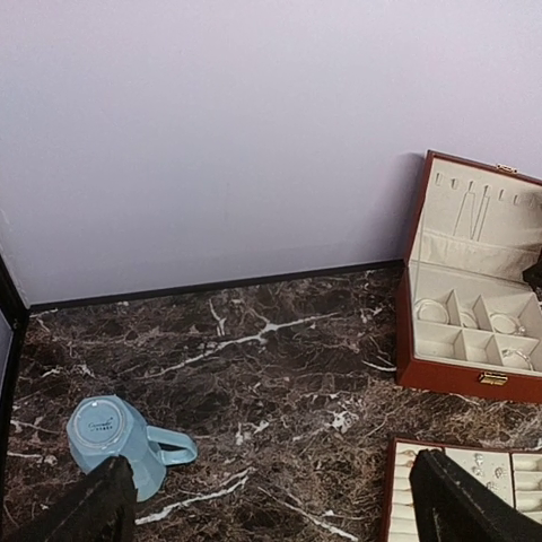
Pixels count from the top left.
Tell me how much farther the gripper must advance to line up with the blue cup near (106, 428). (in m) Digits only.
0.147
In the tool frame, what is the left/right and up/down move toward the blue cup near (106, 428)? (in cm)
left 13.6, then down 14.9
